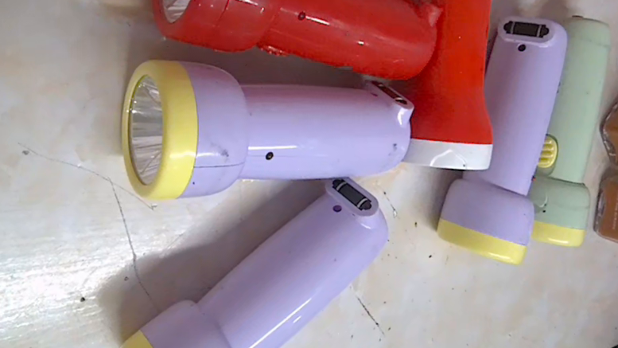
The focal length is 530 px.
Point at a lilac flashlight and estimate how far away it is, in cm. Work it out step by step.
Position in the image: (489, 211)
Edge pixels: (477, 252), (548, 20)
Apparent size = sqrt((548 - 477)^2 + (252 - 20)^2) = 243 px
Actual size ≈ 11.9 cm
Depth = focal length * actual size / apparent size = 530 * 11.9 / 243 = 26.0 cm
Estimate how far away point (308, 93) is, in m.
0.209
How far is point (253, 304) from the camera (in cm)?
21.2
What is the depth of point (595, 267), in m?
0.411
